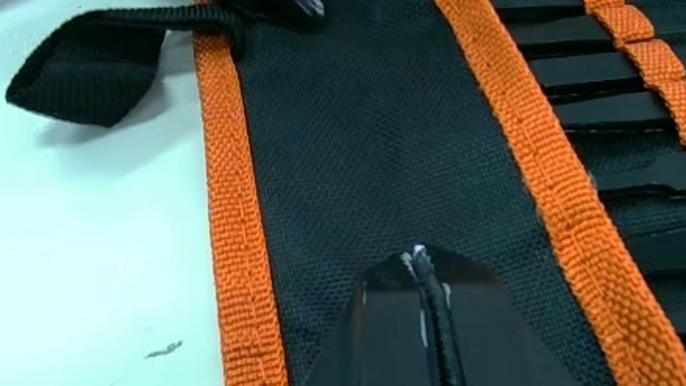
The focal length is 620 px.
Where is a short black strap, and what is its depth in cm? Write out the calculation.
Location: (94, 67)
Edges: (24, 109), (215, 5)
Apparent size = √((215 − 24)² + (109 − 5)²) = 217 px
Physical size ≈ 4.6 cm
Depth = focal length × physical size ÷ apparent size = 620 × 4.6 ÷ 217 = 13.1 cm
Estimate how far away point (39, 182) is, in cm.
12.4
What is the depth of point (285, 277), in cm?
10.7
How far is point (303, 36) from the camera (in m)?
0.141
